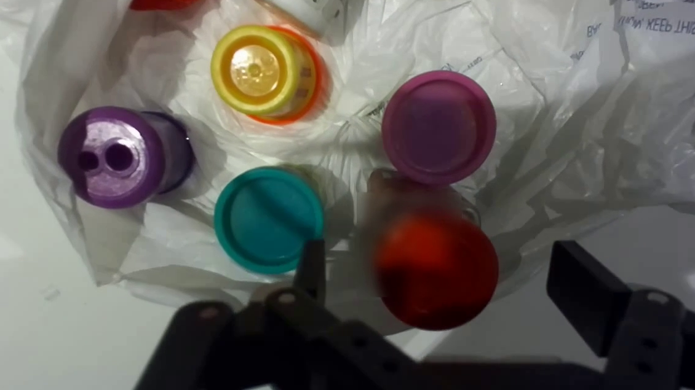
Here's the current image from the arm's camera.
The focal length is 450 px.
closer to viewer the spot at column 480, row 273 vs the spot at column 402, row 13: The spot at column 480, row 273
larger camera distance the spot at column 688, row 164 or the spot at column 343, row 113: The spot at column 343, row 113
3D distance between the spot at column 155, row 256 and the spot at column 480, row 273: 15.6 cm
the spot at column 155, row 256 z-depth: 22.3 cm
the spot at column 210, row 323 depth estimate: 10.5 cm
